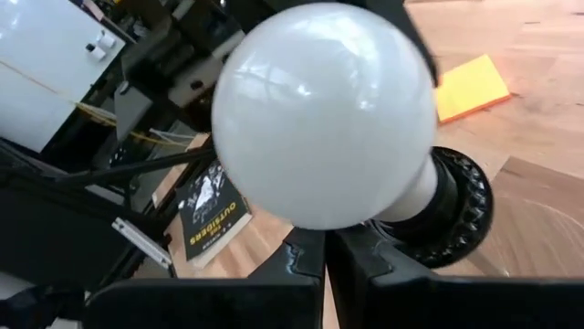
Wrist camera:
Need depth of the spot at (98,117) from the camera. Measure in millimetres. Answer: 2580 mm
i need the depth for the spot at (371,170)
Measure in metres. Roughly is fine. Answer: 0.08 m
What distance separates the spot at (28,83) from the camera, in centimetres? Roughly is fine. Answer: 225 cm
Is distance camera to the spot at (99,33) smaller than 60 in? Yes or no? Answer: No
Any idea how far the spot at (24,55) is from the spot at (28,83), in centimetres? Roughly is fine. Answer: 21 cm
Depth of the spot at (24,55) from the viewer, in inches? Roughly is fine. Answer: 85 in
